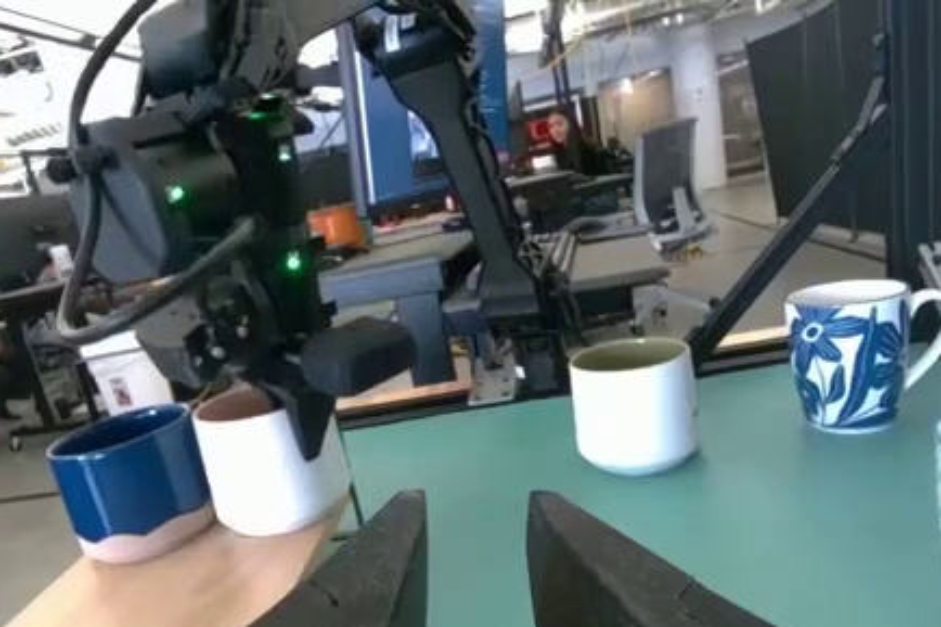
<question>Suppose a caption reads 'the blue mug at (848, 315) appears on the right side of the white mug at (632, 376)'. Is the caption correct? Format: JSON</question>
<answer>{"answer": "yes"}</answer>
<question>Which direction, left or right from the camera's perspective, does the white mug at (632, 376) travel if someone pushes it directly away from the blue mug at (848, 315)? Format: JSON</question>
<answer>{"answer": "left"}</answer>
